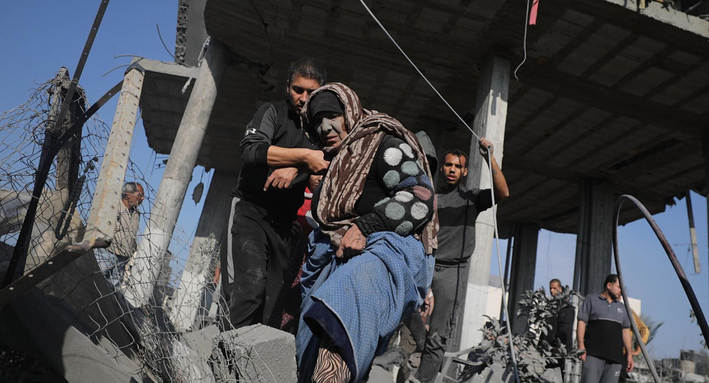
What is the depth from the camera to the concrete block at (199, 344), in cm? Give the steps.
Edges: (184, 333), (210, 356)
True size across the line of sight ~ 19.1 cm
Apparent size = sqrt((210 - 184)**2 + (356 - 333)**2) = 35 px
Focal length ~ 540 px
Distance = focal length * true size / apparent size = 540 * 19.1 / 35 = 294.7 cm
